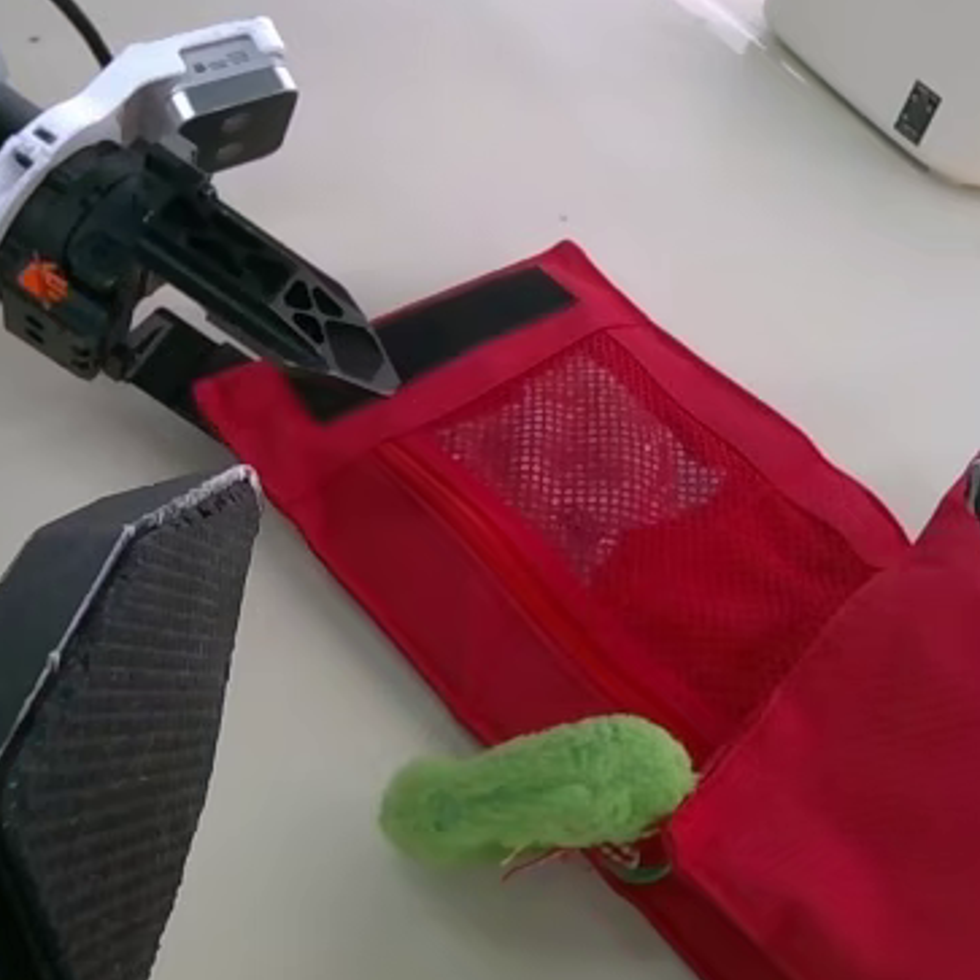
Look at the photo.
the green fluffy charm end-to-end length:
7.4 cm
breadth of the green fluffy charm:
2.6 cm
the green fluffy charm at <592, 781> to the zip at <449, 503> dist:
11.3 cm
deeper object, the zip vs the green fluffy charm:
the zip
